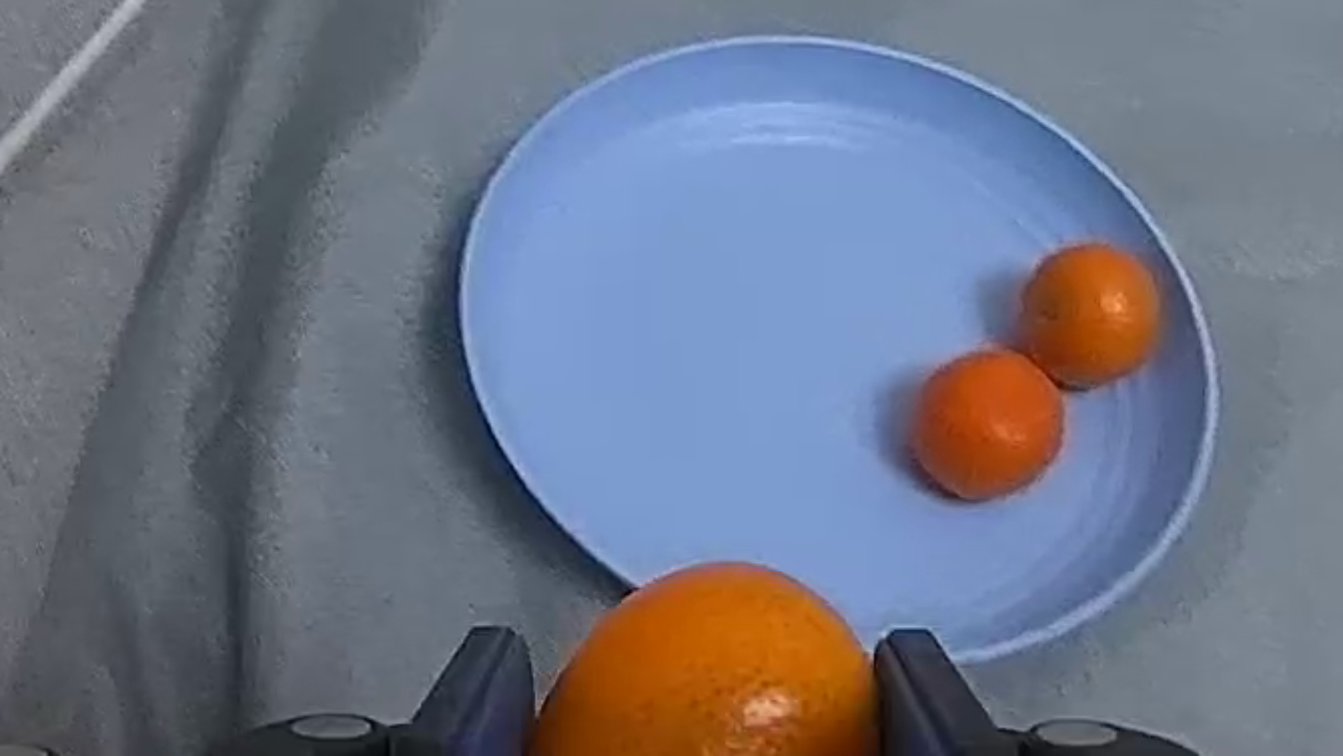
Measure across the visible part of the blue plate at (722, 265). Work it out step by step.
Physical span ≈ 19.8 cm
Edges: (466, 249), (1216, 422)
Span in pixels = √((1216 − 466)² + (422 − 249)²) = 770 px
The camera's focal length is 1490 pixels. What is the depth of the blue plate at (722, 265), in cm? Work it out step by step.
Distance from the camera = focal length × physical span ÷ span in pixels = 1490 × 19.8 ÷ 770 = 38.3 cm
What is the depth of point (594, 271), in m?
0.390
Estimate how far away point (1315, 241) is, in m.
0.446
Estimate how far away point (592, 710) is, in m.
0.132
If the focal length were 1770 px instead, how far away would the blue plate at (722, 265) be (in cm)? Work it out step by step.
Distance from the camera = focal length × physical span ÷ span in pixels = 1770 × 19.8 ÷ 770 = 45.5 cm
